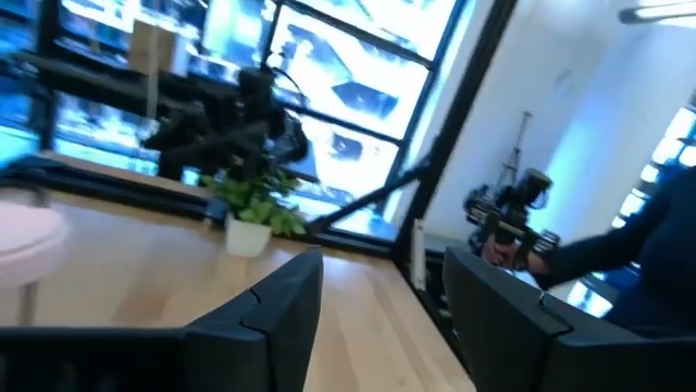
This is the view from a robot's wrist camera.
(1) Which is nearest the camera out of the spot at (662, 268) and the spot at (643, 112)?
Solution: spot at (662, 268)
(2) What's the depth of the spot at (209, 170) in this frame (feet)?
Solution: 1.7
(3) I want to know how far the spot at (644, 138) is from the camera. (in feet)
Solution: 8.4
